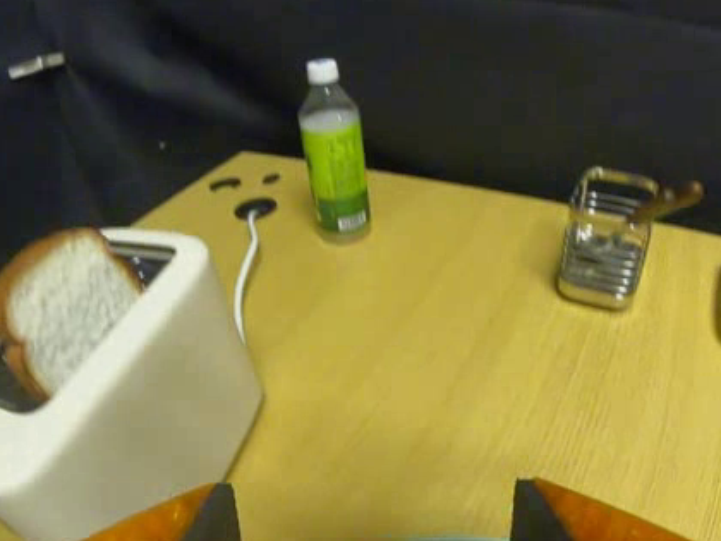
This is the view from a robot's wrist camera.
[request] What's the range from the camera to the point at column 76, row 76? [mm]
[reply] 855
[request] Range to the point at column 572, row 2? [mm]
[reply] 524
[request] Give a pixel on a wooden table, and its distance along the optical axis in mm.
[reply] column 469, row 406, 407mm
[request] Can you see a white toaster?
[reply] yes
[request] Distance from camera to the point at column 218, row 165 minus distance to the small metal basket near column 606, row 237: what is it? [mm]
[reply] 478
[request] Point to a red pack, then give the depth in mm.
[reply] not found
